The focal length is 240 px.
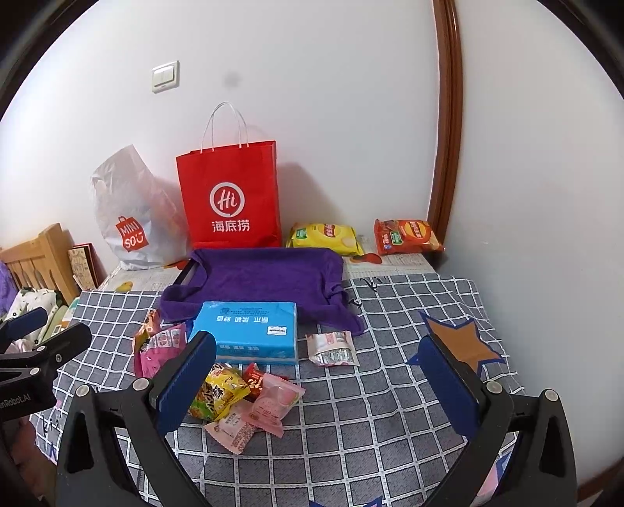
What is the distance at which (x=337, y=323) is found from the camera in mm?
395

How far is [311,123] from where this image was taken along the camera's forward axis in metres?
0.548

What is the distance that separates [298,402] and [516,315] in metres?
0.475

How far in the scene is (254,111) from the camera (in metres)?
0.514

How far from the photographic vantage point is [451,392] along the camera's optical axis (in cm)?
7.1

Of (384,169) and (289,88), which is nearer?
(289,88)

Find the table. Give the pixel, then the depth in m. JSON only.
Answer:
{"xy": [390, 448], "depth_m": 0.217}

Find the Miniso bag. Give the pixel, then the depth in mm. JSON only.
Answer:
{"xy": [129, 218], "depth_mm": 441}

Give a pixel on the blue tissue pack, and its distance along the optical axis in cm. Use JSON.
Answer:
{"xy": [249, 331], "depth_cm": 31.3}

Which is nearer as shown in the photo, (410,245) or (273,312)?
(273,312)

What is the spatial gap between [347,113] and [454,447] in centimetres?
72.4

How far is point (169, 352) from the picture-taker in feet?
0.874

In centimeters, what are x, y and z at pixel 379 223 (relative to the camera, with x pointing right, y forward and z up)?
(17.6, 65.6, 11.8)

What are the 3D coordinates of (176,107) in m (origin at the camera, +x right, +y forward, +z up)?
(-0.384, 0.468, 0.433)

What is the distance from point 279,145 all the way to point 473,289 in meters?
0.614

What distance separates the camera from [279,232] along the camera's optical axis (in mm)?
570

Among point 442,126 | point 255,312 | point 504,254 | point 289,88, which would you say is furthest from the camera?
point 442,126

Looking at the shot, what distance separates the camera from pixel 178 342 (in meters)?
0.285

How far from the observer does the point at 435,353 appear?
8.8 centimetres

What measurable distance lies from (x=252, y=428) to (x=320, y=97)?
694mm
